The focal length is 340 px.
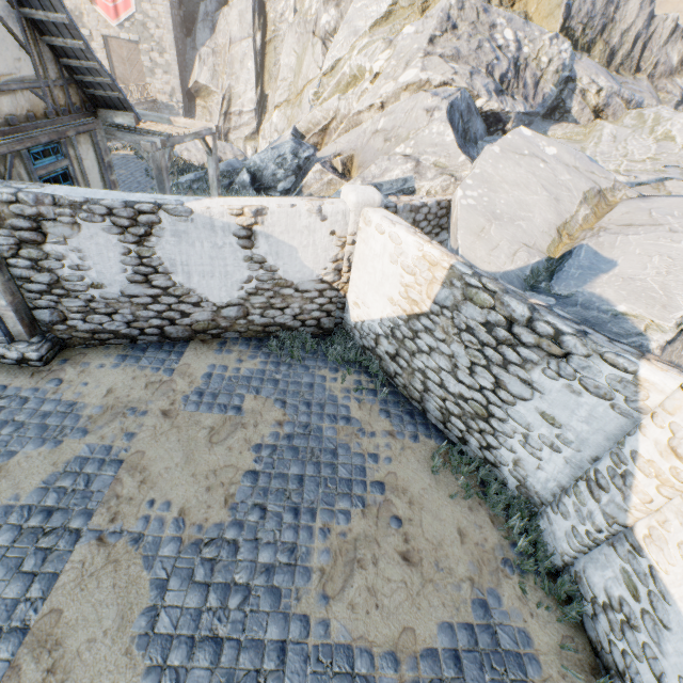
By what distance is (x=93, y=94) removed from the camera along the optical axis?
7.29 meters

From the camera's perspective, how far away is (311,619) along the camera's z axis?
403 centimetres

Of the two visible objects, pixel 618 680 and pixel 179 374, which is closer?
pixel 618 680

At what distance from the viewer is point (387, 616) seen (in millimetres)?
4148

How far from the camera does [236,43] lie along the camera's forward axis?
93.8 ft

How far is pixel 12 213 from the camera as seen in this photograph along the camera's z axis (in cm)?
514

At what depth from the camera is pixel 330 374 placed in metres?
7.20

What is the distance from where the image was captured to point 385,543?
4777 mm

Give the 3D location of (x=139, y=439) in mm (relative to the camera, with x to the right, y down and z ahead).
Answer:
(-3259, 1574, 5504)

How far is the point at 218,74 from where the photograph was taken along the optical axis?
97.8 feet

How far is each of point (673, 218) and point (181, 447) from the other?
8875 millimetres

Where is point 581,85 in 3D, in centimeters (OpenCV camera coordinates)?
(1141, -1217, 1627)

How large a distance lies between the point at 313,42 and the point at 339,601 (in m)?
29.5

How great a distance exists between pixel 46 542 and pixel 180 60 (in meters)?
39.2

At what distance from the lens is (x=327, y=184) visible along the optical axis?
39.0 ft

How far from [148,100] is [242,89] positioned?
8609 mm

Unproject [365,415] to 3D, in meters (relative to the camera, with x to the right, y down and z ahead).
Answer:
(0.45, 1.40, 6.47)

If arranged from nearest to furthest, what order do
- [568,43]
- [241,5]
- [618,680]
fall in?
[618,680] → [568,43] → [241,5]

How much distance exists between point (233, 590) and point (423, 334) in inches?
182

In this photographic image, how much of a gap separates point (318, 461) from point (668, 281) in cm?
554

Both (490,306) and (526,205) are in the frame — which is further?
(526,205)

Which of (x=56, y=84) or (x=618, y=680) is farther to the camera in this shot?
(x=56, y=84)

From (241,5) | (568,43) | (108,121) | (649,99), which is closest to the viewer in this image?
(108,121)
